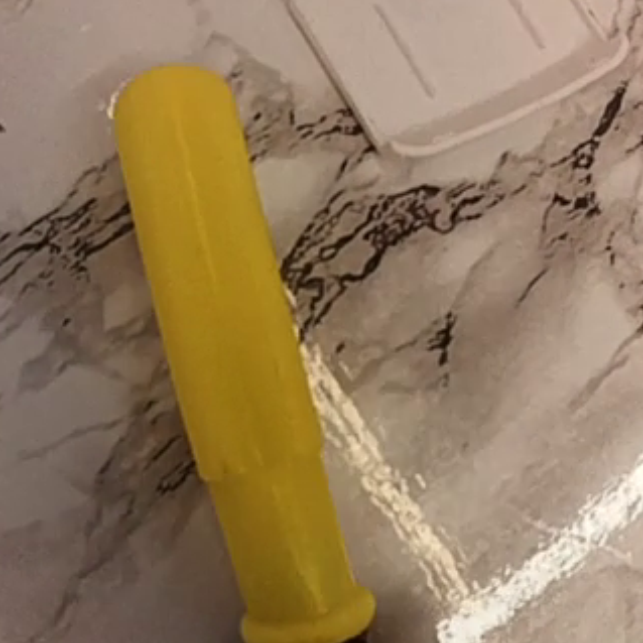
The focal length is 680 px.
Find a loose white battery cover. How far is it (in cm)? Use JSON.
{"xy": [454, 7], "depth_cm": 10.2}
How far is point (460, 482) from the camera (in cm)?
10.5
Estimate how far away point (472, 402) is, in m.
0.105
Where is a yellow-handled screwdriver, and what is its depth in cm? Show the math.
Location: (236, 365)
Edges: (185, 432), (312, 397)
Size in the image = sqrt((312 - 185)**2 + (432 - 397)**2) = 132 px
Real size ~ 1.7 cm
Depth = focal length * real size / size in the image = 680 * 1.7 / 132 = 8.8 cm
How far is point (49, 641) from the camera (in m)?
0.095
